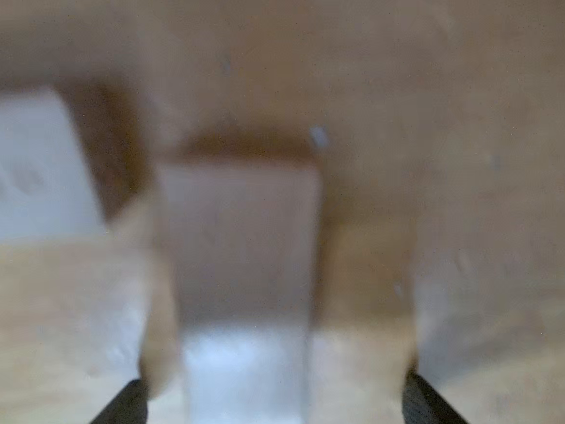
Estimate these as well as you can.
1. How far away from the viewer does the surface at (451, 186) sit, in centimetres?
7.1
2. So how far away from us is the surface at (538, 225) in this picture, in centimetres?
7.5
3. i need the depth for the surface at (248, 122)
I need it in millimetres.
64
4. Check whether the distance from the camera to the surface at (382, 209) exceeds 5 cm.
Yep
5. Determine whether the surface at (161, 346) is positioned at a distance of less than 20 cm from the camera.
Yep
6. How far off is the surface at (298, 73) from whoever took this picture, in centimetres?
6.1
